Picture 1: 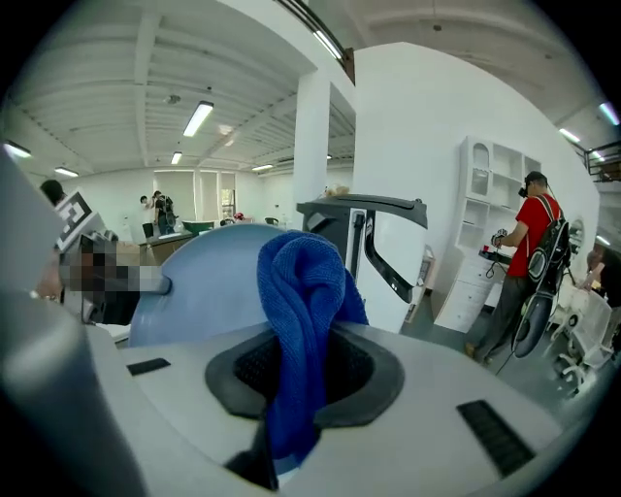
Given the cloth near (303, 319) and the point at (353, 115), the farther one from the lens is the point at (353, 115).
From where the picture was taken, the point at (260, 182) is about 5.20 meters away.
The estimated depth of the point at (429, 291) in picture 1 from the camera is 1.55 meters.
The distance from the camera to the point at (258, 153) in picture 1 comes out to 3.95 meters.
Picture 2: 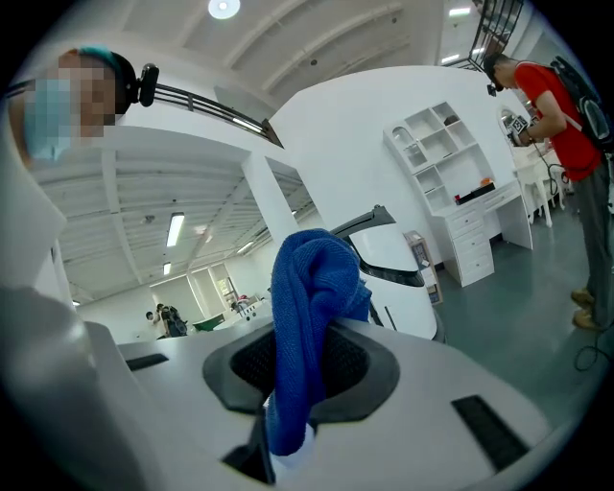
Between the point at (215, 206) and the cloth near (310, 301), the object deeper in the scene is the point at (215, 206).
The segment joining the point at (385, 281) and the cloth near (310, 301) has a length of 0.72 meters.
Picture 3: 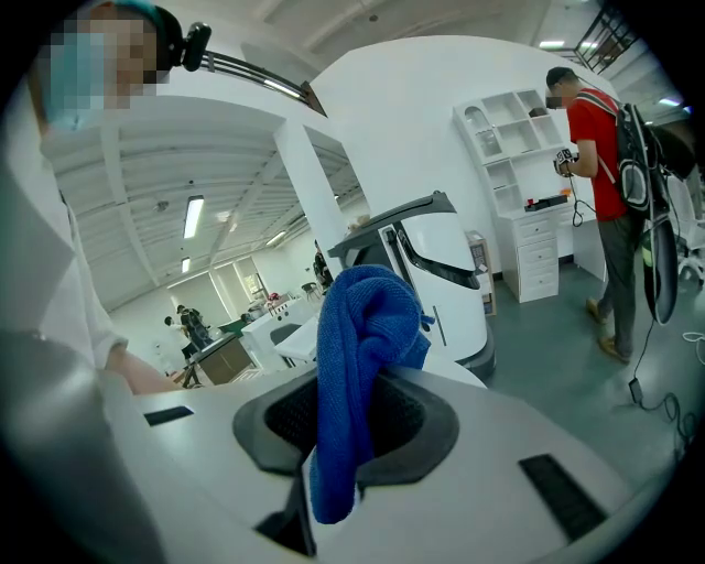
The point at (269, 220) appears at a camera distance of 4.12 meters.
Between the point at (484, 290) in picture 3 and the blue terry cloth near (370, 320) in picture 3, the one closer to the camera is the blue terry cloth near (370, 320) in picture 3.
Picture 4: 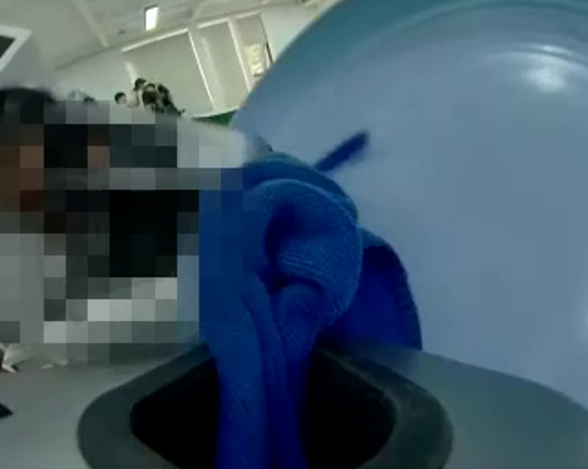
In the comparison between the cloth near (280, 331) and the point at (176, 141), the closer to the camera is the cloth near (280, 331).
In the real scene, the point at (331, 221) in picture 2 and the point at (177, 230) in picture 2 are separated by 2.55 meters, point to point.
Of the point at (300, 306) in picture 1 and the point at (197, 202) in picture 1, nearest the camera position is the point at (300, 306) in picture 1.
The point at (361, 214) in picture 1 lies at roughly 0.62 meters from the camera.
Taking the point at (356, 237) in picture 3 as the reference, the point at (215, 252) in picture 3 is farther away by 3.07 meters.
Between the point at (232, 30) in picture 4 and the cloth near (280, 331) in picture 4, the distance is 5.65 meters.
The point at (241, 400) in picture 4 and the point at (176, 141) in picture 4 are 0.11 meters apart.
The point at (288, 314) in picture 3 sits 3.52 meters from the camera.
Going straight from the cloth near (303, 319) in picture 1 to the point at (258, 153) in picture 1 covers 5.06 meters.
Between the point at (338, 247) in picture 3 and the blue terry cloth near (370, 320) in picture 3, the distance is 0.81 meters.
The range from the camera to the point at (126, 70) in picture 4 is 4.18 meters.
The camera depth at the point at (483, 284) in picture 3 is 1.14 meters.
